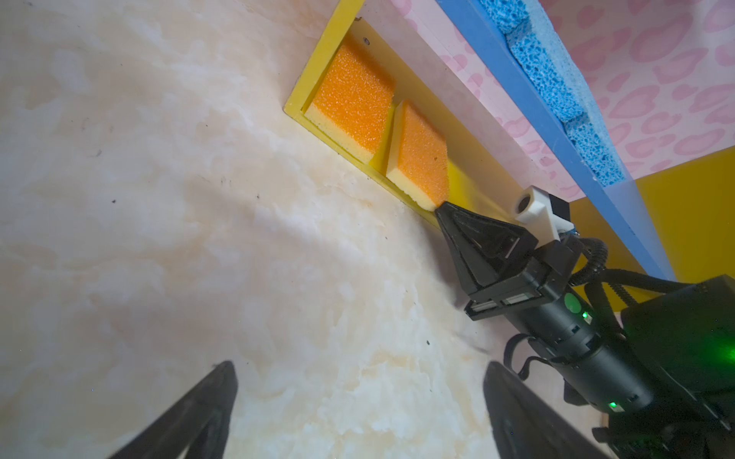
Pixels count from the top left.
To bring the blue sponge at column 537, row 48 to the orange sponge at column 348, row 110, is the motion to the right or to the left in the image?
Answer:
left
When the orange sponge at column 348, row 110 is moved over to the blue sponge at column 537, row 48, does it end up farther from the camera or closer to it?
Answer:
closer
